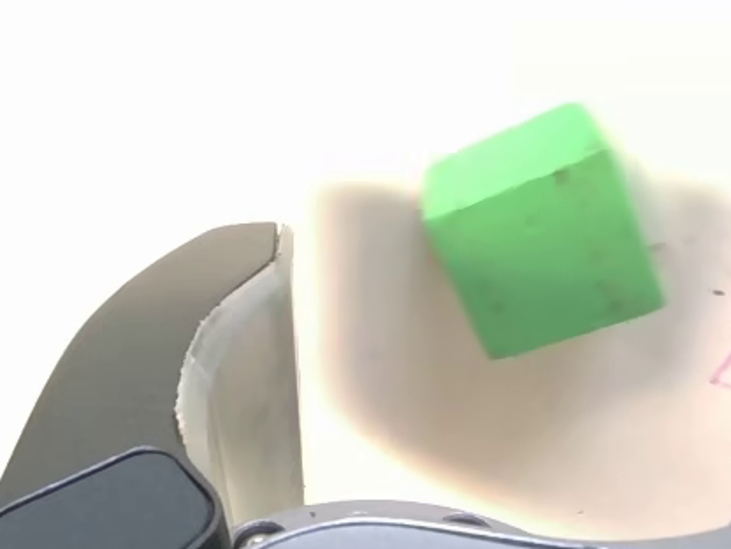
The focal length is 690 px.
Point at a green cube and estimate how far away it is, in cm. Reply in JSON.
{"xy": [528, 213], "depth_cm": 14.6}
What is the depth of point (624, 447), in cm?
21.1
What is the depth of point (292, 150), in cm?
18.6
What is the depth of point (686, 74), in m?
0.158
